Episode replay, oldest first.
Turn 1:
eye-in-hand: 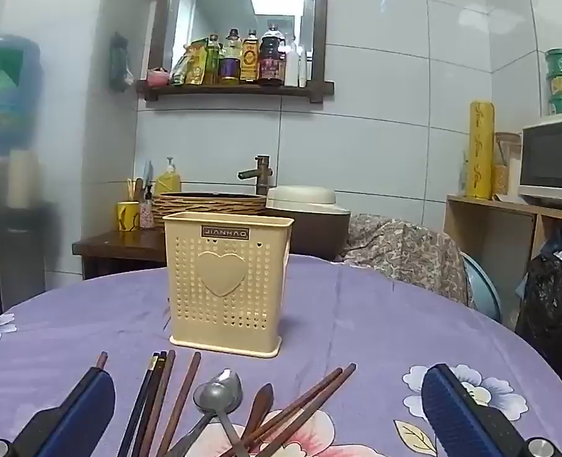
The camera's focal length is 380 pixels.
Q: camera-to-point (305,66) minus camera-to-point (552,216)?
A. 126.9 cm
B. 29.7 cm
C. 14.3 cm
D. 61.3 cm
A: D. 61.3 cm
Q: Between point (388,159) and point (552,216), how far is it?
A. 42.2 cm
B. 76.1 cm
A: B. 76.1 cm
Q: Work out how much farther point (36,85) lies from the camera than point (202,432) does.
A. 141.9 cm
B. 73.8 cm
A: B. 73.8 cm
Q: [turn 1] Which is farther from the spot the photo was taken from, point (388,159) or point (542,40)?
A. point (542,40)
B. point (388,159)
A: B. point (388,159)
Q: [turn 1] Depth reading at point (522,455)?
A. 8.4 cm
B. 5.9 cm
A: B. 5.9 cm
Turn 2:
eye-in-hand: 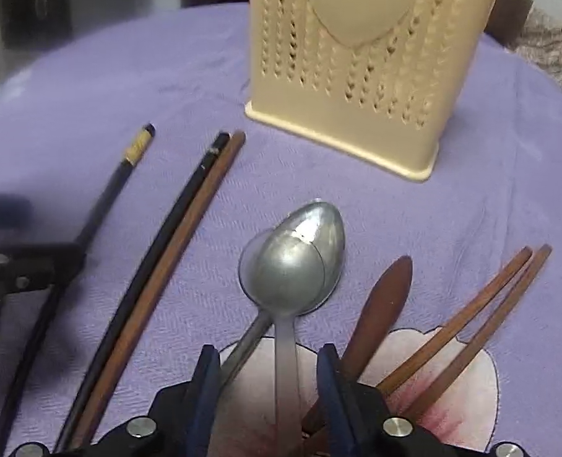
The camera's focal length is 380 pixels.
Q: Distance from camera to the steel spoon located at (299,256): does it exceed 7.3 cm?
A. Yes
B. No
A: A. Yes
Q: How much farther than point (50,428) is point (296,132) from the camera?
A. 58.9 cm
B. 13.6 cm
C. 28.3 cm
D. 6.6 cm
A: B. 13.6 cm
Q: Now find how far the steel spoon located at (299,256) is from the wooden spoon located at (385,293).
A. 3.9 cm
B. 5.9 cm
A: A. 3.9 cm
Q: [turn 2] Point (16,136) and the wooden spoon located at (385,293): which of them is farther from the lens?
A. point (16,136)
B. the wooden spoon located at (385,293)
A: A. point (16,136)
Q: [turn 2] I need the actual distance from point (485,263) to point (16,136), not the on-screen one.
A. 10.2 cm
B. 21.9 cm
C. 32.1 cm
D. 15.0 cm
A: C. 32.1 cm
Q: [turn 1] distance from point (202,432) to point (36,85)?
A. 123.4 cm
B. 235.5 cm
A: A. 123.4 cm
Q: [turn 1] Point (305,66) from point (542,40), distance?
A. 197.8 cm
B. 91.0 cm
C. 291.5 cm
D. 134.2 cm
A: B. 91.0 cm
